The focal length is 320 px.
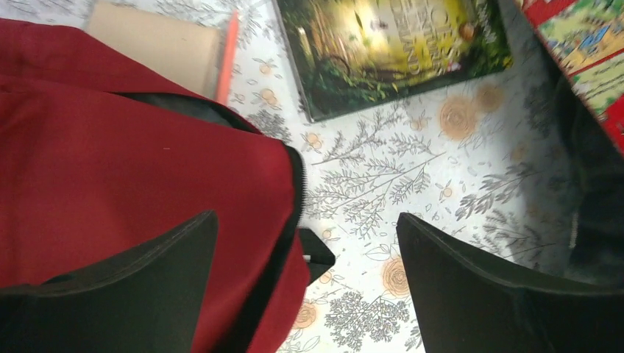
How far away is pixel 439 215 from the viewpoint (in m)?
0.33

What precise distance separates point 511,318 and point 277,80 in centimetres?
27.9

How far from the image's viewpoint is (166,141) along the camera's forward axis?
0.22m

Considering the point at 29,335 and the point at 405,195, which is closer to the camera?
the point at 29,335

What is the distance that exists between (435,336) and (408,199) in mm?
225

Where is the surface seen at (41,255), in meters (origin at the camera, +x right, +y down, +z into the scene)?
(-0.173, 0.048, 0.198)

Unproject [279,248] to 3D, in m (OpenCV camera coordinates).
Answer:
(-0.023, 0.046, 0.213)

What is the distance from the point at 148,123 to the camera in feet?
0.74

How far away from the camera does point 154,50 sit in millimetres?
269

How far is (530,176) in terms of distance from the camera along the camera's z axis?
0.34 metres

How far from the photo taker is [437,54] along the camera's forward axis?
12.21 inches

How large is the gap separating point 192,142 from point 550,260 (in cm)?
38.4

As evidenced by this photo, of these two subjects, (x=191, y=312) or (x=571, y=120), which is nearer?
(x=191, y=312)

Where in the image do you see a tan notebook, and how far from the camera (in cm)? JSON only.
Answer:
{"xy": [158, 44], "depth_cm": 27.0}

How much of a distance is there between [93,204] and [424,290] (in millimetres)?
207

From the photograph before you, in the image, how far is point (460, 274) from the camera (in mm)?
88

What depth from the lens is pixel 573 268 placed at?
279 mm

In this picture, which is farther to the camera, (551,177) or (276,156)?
(551,177)

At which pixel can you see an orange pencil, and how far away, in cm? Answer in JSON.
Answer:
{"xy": [227, 55], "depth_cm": 28.7}
